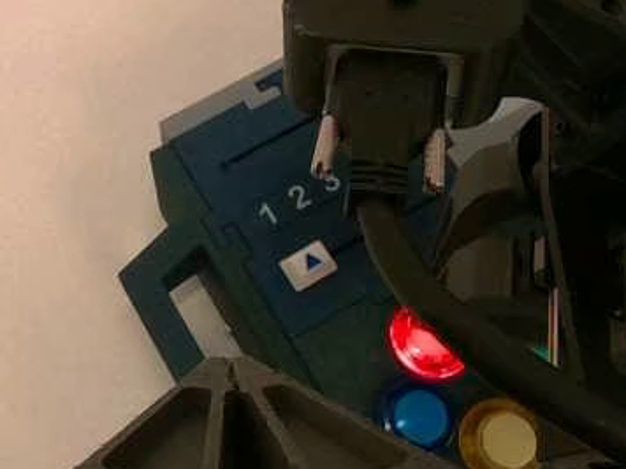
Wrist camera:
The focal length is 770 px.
- What's the distance to the point at column 252, row 111 from the camera position, in metres? Reply in plain English.
- Approximately 0.330 meters.
- The point at column 396, row 246 closer than 0.06 meters to the lens? Write 1 for yes and 0 for no.
- 0
- Give me the range from the camera to the point at column 76, row 440. (in metres) Reply in plain English.
- 0.360 meters, roughly.
- the depth at the point at column 491, row 445, in metres? Reply in plain English.
- 0.294 meters, roughly.
- Is the point at column 329, row 104 more than 0.32 meters from where the picture was taken? Write 1 for yes and 0 for no.
- 0
- Is the point at column 72, row 123 at a shallower depth than the point at column 292, row 438? Write 1 for yes and 0 for no.
- 0
- Please compute the straight-line distance between the point at column 252, row 111 and the point at column 491, row 445. (in metres) Reply in plain English.
- ~0.164 meters
